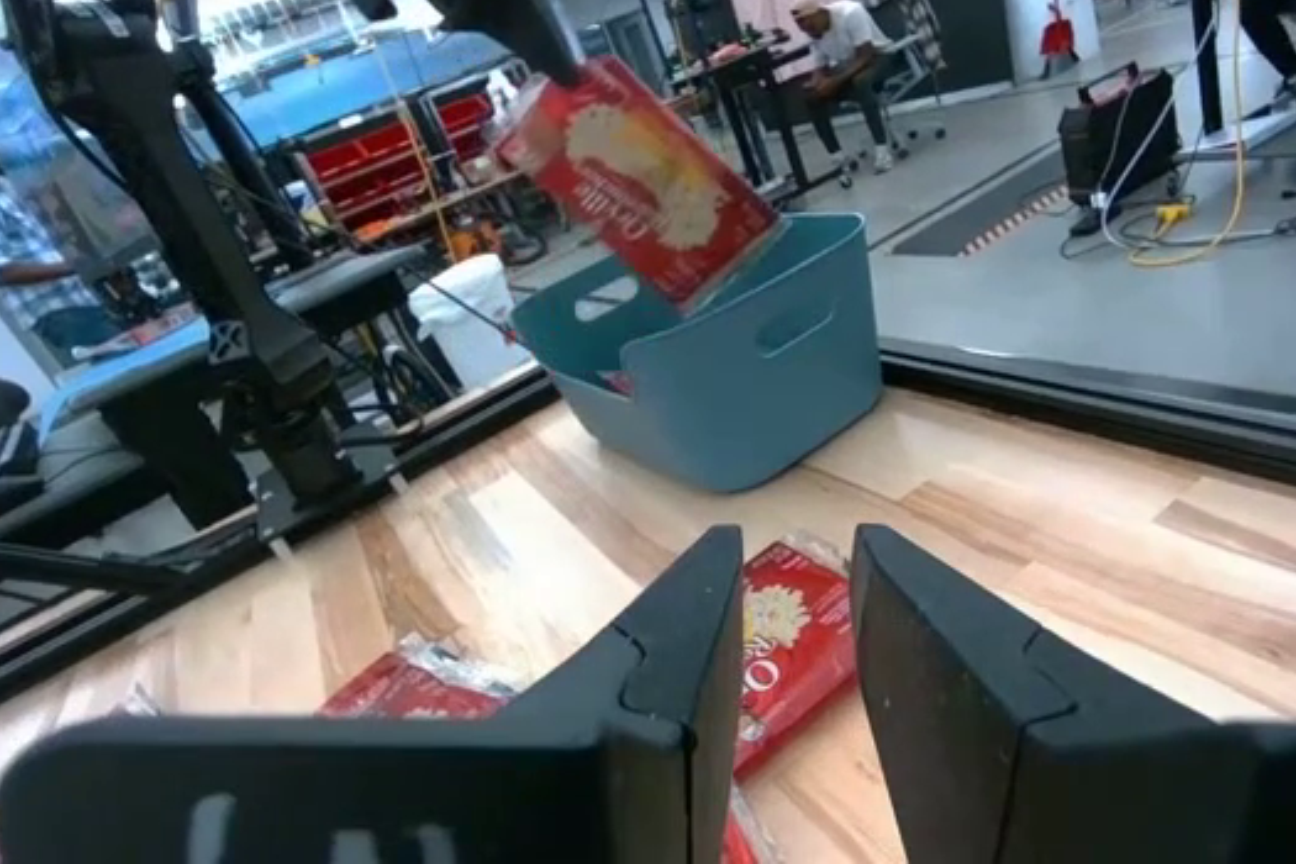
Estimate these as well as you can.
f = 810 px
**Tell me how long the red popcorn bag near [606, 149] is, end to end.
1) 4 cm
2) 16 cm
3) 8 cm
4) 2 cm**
2

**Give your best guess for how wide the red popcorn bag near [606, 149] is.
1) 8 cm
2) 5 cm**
1

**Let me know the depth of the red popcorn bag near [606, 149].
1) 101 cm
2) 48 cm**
2

